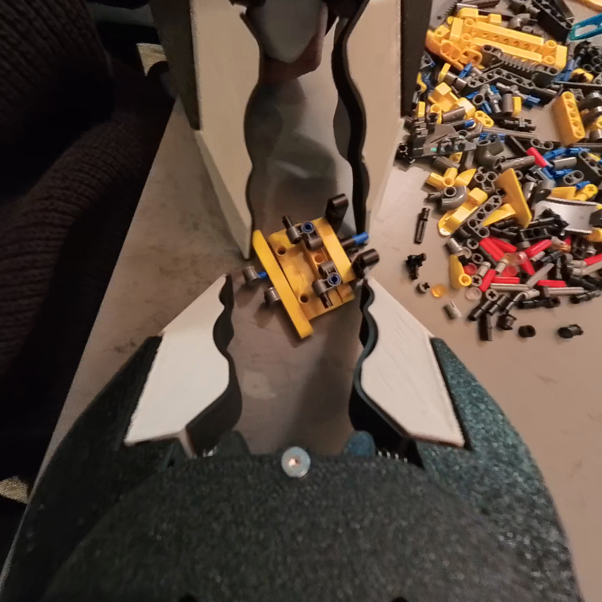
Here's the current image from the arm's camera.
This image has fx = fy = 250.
Of the two, the spot at pixel x=68, y=399 and the spot at pixel x=284, y=141, the farther is the spot at pixel x=284, y=141.
In this image, the depth of the spot at pixel x=10, y=238 is roughly 11.9 centimeters.
From the viewpoint of this photo, the spot at pixel x=515, y=233 is 16.2 centimeters away.
The spot at pixel x=439, y=233 sits 16.5 centimeters from the camera.
Between the spot at pixel x=592, y=25 and the spot at pixel x=586, y=99, the nearer to the camera turns out to be the spot at pixel x=586, y=99.
The spot at pixel x=439, y=233 and the spot at pixel x=284, y=141 sit about 12.3 centimeters from each other.
The distance separating the spot at pixel x=68, y=399 and the spot at pixel x=10, y=238 is roughly 8.5 centimeters.
